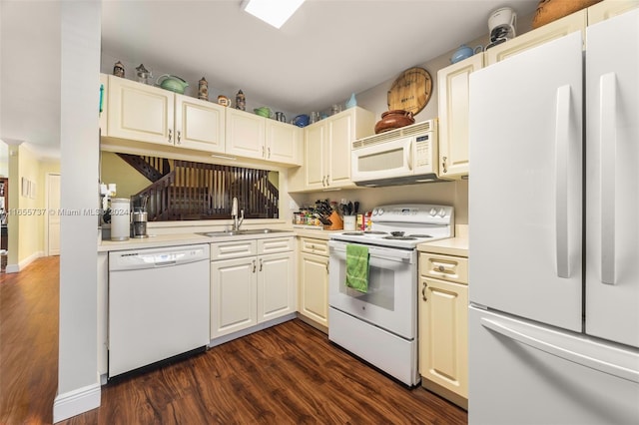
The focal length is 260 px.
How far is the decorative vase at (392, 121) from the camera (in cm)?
217.2
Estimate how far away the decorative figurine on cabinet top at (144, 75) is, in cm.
209.0
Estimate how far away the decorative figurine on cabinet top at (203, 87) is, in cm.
237.2
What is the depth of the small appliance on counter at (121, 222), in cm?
189.0
